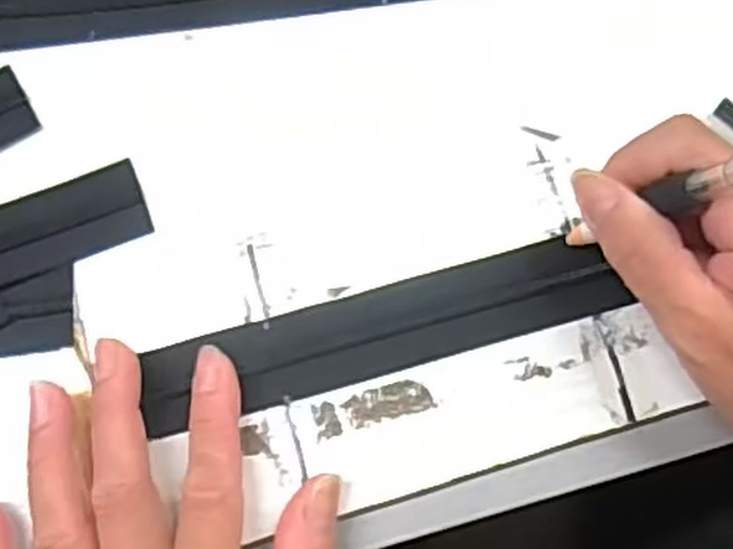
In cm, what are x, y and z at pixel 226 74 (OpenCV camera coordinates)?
(-5.4, -7.6, 34.9)

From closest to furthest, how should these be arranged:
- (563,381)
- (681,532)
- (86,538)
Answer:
(86,538) < (563,381) < (681,532)

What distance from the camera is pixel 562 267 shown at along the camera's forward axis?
0.332 meters

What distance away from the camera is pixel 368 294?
33.2cm

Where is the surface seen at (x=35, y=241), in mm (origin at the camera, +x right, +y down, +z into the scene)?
(-121, -12, 334)

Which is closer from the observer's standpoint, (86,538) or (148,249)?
(86,538)

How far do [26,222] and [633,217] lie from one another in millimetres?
214

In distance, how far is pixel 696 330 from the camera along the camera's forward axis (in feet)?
0.899

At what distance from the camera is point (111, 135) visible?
0.343 metres

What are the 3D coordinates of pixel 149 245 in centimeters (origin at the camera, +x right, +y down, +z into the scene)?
(-7.9, -1.1, 33.5)

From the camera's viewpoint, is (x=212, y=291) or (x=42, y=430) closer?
(x=42, y=430)

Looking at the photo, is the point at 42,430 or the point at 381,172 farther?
the point at 381,172

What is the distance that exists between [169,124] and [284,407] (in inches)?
4.53

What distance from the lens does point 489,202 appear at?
1.114ft

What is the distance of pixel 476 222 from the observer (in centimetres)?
33.8

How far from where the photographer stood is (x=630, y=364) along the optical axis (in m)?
0.325

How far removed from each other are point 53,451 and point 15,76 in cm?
14.7

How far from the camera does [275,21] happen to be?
355 mm

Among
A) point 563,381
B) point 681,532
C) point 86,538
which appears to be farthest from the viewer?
point 681,532

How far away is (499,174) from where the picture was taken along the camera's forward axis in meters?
0.342

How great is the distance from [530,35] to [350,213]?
0.100 m

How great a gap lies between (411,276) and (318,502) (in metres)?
0.087

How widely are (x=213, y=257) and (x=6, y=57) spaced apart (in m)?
0.114
